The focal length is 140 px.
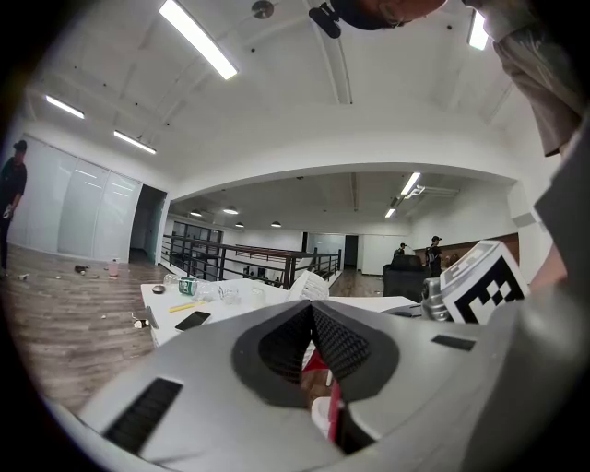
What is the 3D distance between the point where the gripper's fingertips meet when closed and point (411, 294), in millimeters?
1568

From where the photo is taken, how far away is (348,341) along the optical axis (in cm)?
6.4

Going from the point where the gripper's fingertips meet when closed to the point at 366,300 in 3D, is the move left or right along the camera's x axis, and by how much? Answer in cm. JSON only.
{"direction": "right", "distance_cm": 37.1}

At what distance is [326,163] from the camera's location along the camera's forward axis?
1662 millimetres

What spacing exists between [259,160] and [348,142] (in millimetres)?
1415

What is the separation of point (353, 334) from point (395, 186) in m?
5.027

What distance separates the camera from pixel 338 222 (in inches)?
219.72

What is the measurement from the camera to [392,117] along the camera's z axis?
4.778ft

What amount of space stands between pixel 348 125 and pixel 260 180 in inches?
62.20

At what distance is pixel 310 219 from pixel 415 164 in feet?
15.144

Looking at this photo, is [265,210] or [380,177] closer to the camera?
[380,177]

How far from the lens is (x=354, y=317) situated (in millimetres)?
71

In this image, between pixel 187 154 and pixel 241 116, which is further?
pixel 187 154

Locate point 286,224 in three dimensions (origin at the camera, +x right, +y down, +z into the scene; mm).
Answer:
(-853, -204, 5511)

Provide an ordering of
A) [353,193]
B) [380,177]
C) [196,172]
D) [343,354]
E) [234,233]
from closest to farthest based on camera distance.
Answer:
[343,354] → [196,172] → [380,177] → [353,193] → [234,233]

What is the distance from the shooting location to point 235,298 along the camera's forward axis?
0.578m

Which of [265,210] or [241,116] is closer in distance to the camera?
[241,116]

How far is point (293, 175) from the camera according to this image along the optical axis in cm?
195.8

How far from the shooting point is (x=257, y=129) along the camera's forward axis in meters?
2.236

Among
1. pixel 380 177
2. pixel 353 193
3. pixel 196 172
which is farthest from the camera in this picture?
pixel 353 193

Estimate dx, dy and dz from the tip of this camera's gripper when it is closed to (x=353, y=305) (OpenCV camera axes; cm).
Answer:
(25.4, 38.3, 60.3)

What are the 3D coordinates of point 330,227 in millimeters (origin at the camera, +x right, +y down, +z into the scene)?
(941, -92, 5616)

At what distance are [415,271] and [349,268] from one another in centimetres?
439.1

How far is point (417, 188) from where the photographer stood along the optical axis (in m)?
2.833

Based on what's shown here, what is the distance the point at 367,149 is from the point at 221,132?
3.233 m

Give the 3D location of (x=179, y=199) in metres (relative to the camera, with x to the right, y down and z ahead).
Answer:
(-3.700, -0.865, 3.111)

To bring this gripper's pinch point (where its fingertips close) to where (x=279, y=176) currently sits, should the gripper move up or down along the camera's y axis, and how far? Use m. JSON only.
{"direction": "up", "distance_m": 0.861}
